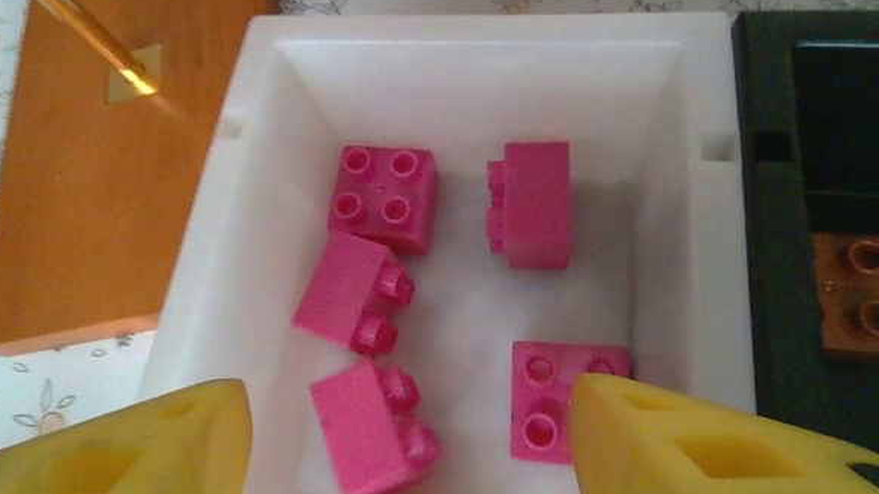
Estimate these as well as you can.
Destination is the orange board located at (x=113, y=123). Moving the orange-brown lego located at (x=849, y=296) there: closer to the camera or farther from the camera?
farther
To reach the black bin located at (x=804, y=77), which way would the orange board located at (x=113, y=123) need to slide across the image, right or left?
right
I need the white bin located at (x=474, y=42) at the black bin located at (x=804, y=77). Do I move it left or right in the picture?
right
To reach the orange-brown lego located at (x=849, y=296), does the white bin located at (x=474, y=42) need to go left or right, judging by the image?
right
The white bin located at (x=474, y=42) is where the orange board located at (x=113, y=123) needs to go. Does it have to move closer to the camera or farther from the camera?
closer
